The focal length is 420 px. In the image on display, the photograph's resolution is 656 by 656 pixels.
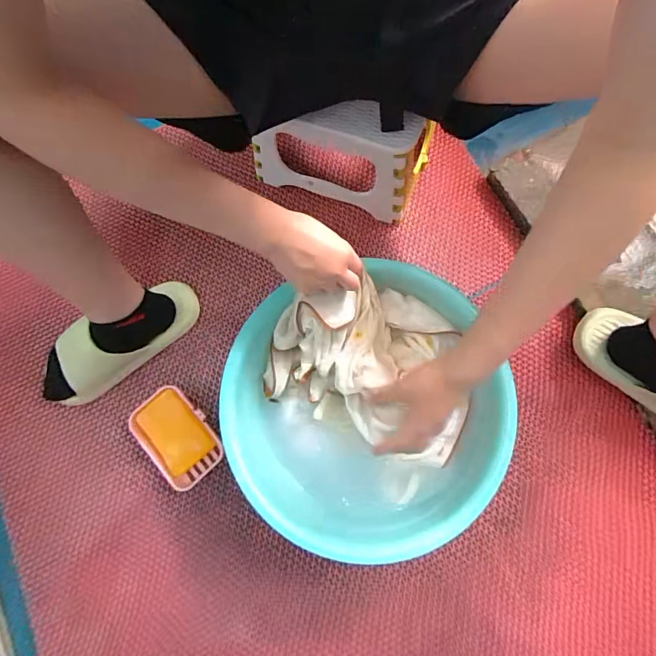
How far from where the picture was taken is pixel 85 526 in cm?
60.2

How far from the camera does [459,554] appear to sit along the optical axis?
577 millimetres

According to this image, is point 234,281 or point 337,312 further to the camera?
point 234,281

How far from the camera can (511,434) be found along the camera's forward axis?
0.462 meters

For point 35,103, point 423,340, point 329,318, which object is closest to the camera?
point 35,103

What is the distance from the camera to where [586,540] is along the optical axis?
22.60 inches

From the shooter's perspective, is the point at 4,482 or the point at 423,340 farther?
the point at 4,482

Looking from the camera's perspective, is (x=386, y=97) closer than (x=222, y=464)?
Yes

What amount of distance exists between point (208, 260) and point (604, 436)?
632 millimetres

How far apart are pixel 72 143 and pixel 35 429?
505 millimetres

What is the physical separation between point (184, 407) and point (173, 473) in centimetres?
8.6

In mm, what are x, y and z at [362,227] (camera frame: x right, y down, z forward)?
(57, -163, 659)

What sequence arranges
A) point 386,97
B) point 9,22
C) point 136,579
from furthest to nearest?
point 136,579, point 386,97, point 9,22

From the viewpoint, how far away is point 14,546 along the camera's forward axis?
0.593m

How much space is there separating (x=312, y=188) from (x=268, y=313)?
0.754 ft

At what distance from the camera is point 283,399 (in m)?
0.554

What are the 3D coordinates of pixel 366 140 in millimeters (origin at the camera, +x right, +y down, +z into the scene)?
(47, -228, 487)

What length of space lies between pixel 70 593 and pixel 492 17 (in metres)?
0.807

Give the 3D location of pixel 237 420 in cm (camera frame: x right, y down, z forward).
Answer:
(-10.3, 10.3, 48.7)

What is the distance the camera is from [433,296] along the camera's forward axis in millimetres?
512

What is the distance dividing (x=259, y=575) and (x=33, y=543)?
310 millimetres

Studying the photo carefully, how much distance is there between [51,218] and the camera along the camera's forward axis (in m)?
0.403

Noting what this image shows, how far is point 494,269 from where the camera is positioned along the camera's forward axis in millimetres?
628
